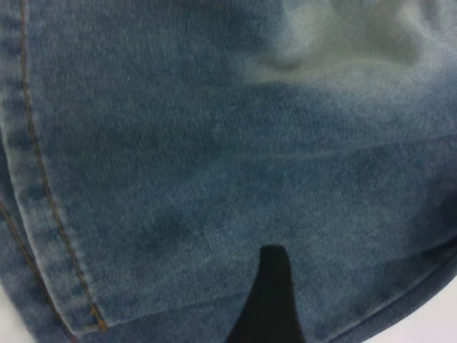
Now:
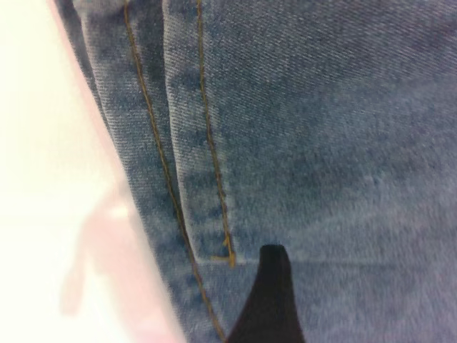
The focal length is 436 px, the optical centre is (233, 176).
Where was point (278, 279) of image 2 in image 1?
on the gripper
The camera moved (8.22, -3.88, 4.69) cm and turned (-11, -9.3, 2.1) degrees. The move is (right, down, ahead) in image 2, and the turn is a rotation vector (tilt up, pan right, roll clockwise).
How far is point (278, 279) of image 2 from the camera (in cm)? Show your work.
Match in image 1: it moves with the camera, so can't triangulate
Estimated depth ≈ 10.5 cm
